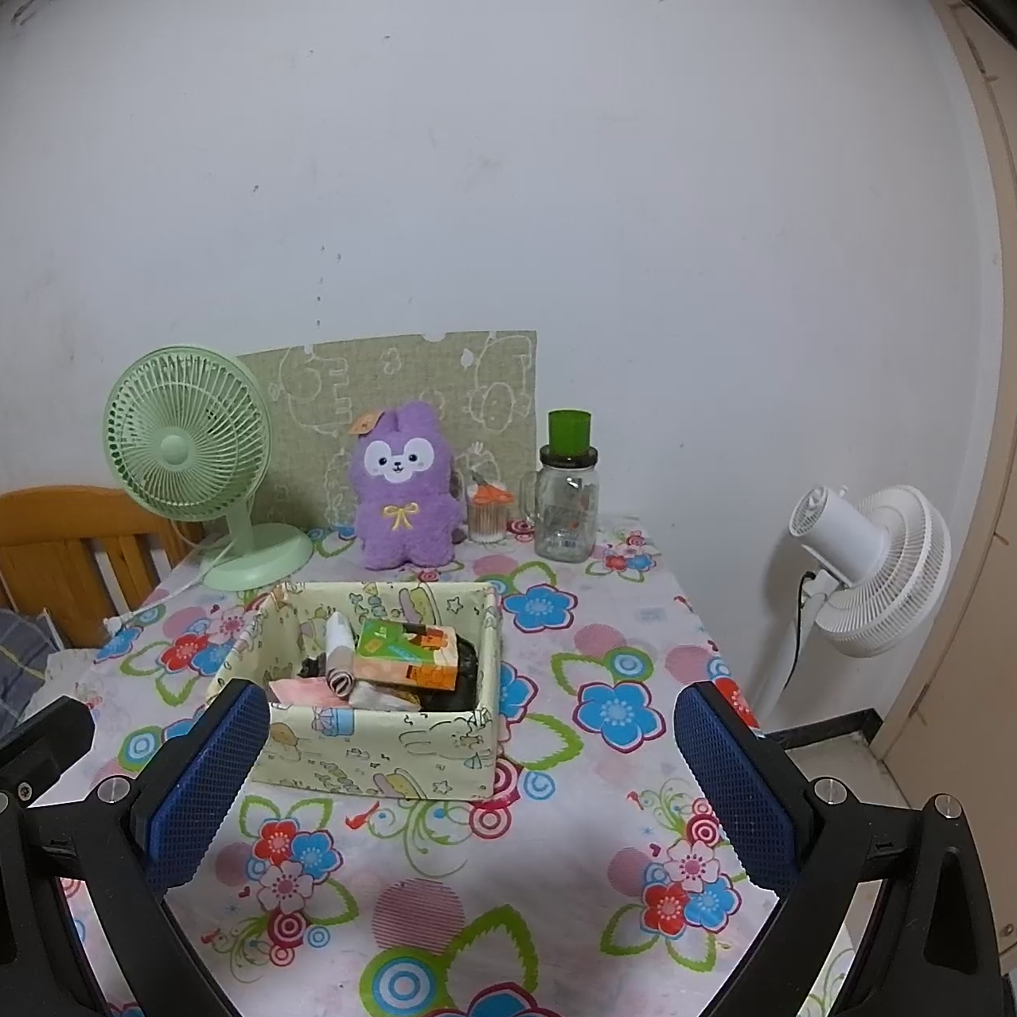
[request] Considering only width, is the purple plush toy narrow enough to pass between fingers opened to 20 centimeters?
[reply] yes
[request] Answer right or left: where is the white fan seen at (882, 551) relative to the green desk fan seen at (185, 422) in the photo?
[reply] right
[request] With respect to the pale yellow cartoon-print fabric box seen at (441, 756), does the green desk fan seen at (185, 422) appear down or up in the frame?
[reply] up
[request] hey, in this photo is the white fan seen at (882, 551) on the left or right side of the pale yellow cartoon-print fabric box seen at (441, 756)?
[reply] right
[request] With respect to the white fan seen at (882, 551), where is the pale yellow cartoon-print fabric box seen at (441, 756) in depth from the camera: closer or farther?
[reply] closer
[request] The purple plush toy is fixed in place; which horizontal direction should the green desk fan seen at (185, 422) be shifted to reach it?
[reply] right
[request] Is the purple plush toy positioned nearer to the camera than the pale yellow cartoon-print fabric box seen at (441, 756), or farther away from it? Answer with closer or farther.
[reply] farther
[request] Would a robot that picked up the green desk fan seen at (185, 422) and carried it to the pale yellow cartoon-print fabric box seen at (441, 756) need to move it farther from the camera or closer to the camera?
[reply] closer
